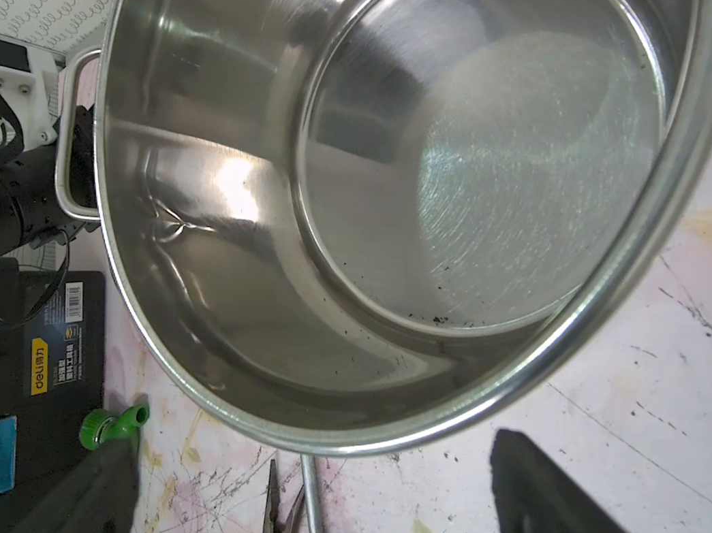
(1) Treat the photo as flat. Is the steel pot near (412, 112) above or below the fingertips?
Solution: above
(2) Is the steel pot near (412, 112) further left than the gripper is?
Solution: no
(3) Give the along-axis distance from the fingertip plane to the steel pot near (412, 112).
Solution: 25.0 centimetres
